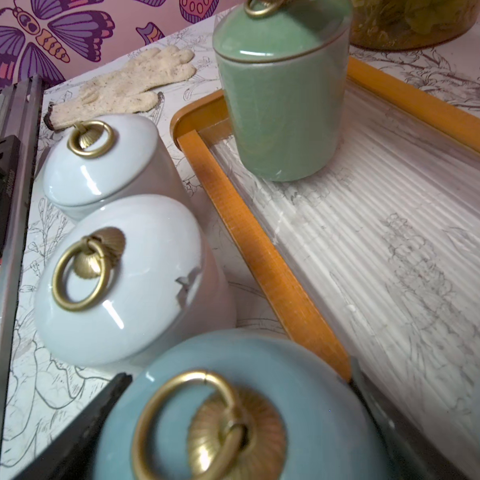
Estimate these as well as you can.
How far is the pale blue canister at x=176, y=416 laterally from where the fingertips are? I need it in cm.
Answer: left by 1.4 cm
